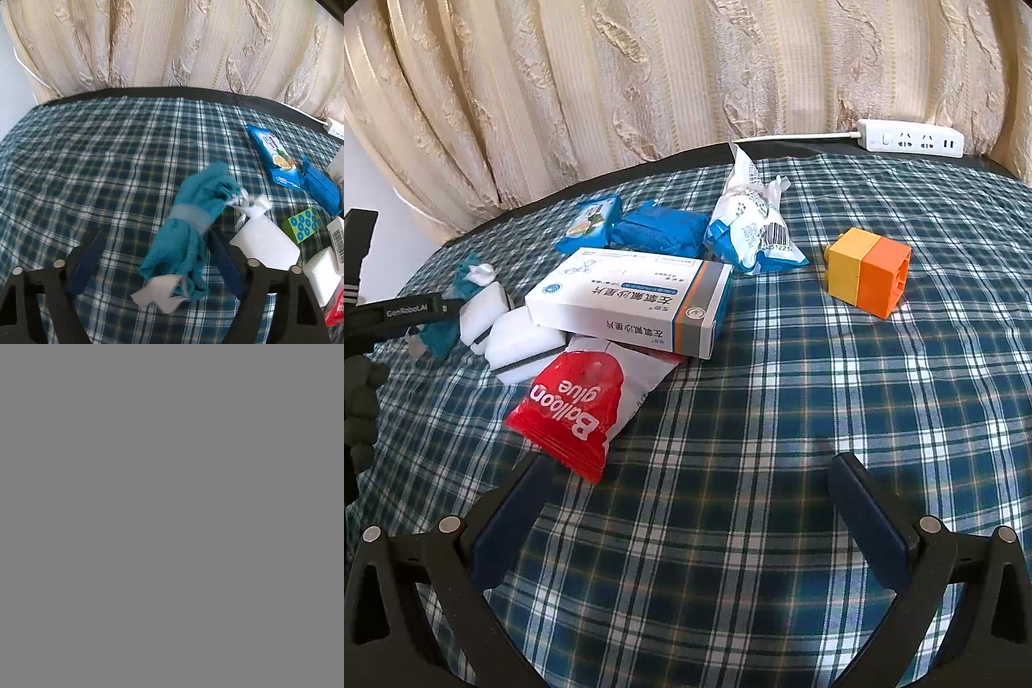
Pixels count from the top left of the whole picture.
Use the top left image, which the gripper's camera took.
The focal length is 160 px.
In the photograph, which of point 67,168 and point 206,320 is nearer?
point 206,320

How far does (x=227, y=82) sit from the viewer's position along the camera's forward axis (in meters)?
0.330

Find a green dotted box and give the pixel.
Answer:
(301,224)

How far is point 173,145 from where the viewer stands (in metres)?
0.209

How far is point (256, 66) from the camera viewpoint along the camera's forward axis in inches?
10.90

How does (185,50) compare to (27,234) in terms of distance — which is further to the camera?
(185,50)

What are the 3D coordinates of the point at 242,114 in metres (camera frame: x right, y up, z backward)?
(0.138, 0.113, -0.281)

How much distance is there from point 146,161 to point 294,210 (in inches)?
7.50

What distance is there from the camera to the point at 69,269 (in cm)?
5.6

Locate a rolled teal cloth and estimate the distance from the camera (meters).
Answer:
(185, 233), 0.095 meters

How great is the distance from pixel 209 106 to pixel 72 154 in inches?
9.82

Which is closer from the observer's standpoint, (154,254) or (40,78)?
(154,254)

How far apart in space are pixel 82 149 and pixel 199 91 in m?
0.275

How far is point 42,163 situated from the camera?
0.186 meters

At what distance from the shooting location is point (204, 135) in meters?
0.227

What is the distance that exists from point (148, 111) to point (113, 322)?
0.292 m

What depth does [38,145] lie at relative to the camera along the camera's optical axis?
21.3cm

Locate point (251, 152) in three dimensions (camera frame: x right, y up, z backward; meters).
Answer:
(0.111, 0.029, -0.210)

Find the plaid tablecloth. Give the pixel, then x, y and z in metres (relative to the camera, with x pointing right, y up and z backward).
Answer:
(77, 172), at (-0.116, 0.001, -0.176)

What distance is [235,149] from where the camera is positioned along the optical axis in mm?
212
